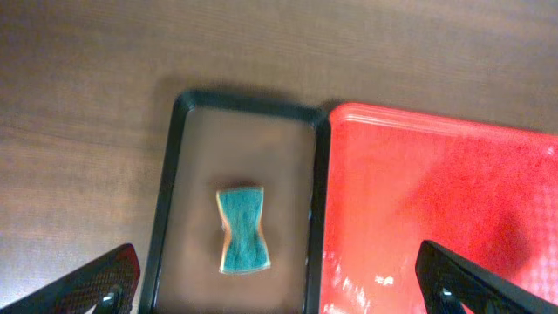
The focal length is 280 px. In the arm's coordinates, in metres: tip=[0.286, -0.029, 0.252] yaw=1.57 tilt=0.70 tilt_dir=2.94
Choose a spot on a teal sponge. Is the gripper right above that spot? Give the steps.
Teal sponge: pixel (242, 231)
Spot straight below the gripper: (243, 232)
Error right in the picture ≈ -0.002 m
Error up in the picture ≈ 0.001 m
Picture right, in the arm's axes = (cos(yaw), sin(yaw)) = (cos(1.57), sin(1.57)) = (0.001, 1.000)
Picture up, in the arm's axes = (-sin(yaw), cos(yaw)) = (-1.000, 0.001)
Move = error right × picture right + error up × picture up = -0.002 × (0.001, 1.000) + 0.001 × (-1.000, 0.001) = (-0.001, -0.002) m
Target = tip + move = (0.286, -0.029) + (-0.001, -0.002) = (0.285, -0.031) m
Length of the move = √((-0.001)² + (-0.002)²) = 0.002 m
Lined up (within 0.02 m)? 0.002 < 0.02, so yes
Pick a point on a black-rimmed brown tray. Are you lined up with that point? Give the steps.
Black-rimmed brown tray: pixel (174, 174)
Spot straight below the gripper: (243, 232)
Error right in the picture ≈ -0.085 m
Error up in the picture ≈ 0.066 m
Picture right, in the arm's axes = (cos(yaw), sin(yaw)) = (cos(1.57), sin(1.57)) = (0.001, 1.000)
Picture up, in the arm's axes = (-sin(yaw), cos(yaw)) = (-1.000, 0.001)
Move = error right × picture right + error up × picture up = -0.085 × (0.001, 1.000) + 0.066 × (-1.000, 0.001) = (-0.066, -0.085) m
Target = tip + move = (0.286, -0.029) + (-0.066, -0.085) = (0.220, -0.114) m
Length of the move = √((-0.066)² + (-0.085)²) = 0.108 m
Lined up (within 0.02 m)? 0.108 ≥ 0.02, so no
